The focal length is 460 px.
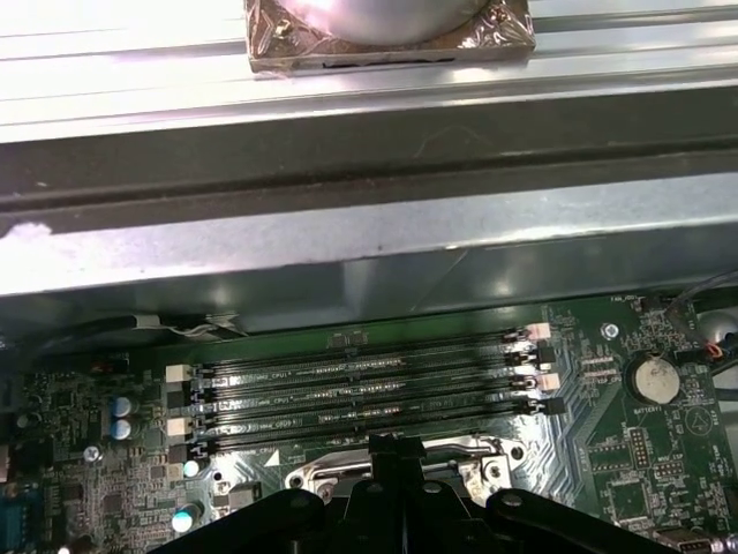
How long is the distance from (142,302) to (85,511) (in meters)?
0.11

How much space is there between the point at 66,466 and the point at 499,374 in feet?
0.62

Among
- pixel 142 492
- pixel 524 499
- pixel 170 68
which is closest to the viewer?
pixel 524 499

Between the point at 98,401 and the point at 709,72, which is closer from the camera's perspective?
the point at 98,401

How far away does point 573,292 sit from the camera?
201 millimetres

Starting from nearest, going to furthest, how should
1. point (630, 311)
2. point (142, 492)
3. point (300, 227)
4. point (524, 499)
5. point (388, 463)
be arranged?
point (300, 227), point (524, 499), point (388, 463), point (142, 492), point (630, 311)

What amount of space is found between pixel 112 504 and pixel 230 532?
0.411 ft

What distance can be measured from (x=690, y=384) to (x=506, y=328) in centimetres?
8.9

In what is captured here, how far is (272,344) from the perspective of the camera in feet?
0.66

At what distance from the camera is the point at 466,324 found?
205 millimetres

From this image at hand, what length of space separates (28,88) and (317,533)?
0.26m

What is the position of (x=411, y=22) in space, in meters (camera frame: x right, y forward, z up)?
(0.022, 0.236, 0.136)

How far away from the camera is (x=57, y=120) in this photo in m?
0.23

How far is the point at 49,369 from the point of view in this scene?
0.621 ft

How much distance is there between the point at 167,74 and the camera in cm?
24.1

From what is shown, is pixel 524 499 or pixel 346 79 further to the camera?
pixel 346 79

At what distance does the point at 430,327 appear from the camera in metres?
0.20

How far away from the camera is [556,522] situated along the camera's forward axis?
100mm

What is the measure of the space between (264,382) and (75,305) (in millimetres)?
87

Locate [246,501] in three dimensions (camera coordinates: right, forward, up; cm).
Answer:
(-4.9, 18.2, -8.8)

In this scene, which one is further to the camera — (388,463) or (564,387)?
(564,387)

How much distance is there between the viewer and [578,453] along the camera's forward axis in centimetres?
19.8

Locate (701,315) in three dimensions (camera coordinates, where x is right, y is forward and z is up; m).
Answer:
(0.169, 0.229, -0.017)
